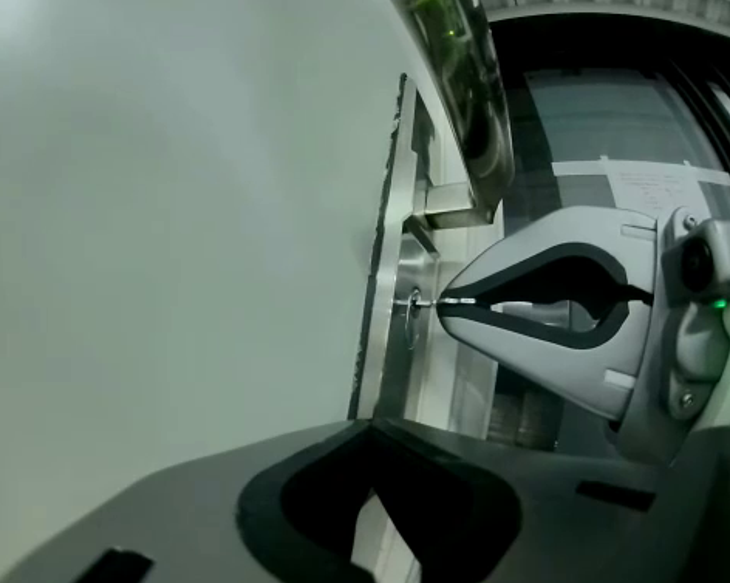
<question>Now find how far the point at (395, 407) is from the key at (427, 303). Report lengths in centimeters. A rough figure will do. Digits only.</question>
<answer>7</answer>
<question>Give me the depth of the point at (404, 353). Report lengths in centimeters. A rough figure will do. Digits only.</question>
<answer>13</answer>
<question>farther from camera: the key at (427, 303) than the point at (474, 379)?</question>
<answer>no</answer>
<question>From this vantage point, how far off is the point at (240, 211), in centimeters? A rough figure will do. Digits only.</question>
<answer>7</answer>
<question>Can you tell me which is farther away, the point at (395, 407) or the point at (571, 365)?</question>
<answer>point at (395, 407)</answer>
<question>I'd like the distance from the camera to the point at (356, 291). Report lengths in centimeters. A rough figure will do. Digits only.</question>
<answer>11</answer>
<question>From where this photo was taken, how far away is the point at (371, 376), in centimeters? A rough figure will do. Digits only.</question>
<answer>11</answer>
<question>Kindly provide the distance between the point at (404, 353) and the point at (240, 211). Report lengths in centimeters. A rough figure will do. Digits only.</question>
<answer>11</answer>
